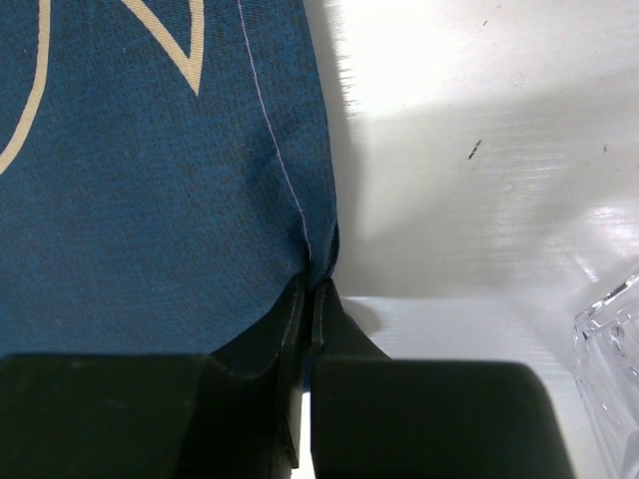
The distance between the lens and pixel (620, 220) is 117 mm.
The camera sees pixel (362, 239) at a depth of 135 mm.
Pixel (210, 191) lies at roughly 135 mm from the camera.
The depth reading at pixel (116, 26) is 120 mm.
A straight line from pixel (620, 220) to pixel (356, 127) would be 85 mm long.
